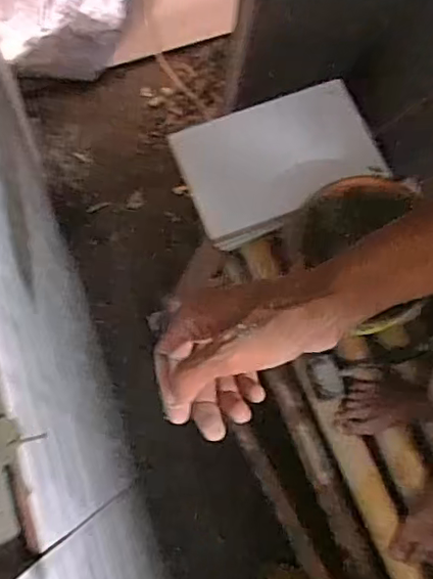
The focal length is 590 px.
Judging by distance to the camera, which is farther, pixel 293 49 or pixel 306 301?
pixel 293 49

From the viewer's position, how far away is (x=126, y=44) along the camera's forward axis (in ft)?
7.598

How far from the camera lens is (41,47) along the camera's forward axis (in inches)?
83.82

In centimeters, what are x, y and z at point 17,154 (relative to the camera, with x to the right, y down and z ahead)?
(-72.0, -48.7, 206.6)

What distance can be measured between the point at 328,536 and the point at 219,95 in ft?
5.679

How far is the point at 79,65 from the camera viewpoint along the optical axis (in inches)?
87.05

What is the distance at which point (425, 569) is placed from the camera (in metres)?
1.118

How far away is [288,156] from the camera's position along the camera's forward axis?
1.277 m

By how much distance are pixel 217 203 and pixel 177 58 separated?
1370 mm

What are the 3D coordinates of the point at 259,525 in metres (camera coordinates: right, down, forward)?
(0.093, 0.536, 1.376)

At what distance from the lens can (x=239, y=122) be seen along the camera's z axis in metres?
1.264

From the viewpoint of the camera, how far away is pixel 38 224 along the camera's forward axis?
6.851ft

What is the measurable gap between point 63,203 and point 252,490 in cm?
125.1

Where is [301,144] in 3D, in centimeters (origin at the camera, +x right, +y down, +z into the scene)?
(17.4, -30.5, 127.8)

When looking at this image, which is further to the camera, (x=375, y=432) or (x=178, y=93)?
(x=178, y=93)

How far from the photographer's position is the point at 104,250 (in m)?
2.146

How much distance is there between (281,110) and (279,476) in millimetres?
790

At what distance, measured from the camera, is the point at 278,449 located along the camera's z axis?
1351mm

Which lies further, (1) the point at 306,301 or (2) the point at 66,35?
(2) the point at 66,35

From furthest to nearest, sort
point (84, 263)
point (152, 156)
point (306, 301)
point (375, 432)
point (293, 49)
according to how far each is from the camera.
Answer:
point (152, 156), point (84, 263), point (293, 49), point (375, 432), point (306, 301)

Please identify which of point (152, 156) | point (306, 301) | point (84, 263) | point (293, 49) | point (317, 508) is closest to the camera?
point (306, 301)

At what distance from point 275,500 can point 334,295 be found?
41.96 inches

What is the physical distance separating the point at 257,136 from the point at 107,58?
4.129 feet
